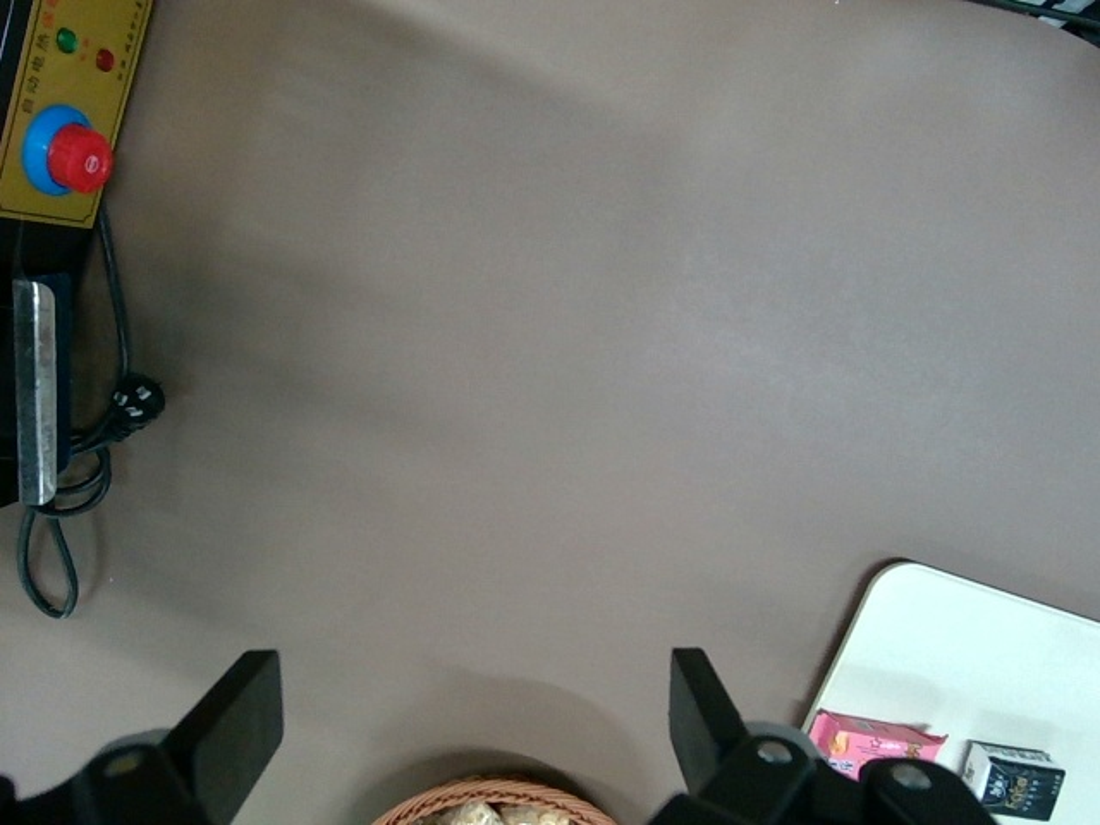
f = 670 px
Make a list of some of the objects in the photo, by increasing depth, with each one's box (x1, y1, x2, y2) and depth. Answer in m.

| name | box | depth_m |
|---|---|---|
| yellow control box | [0, 0, 153, 227] | 0.434 |
| wicker basket | [373, 777, 615, 825] | 0.535 |
| pink box | [810, 710, 947, 779] | 0.550 |
| white tray | [804, 562, 1100, 825] | 0.556 |

